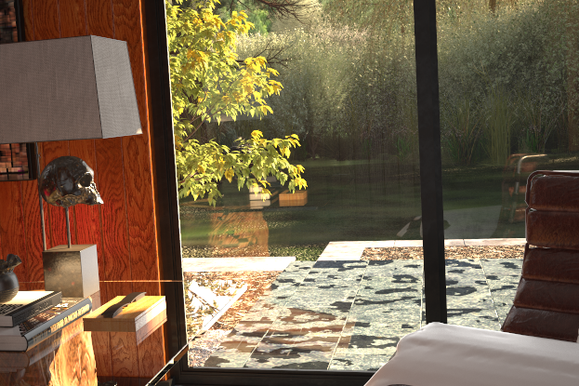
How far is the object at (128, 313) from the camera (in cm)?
208.5
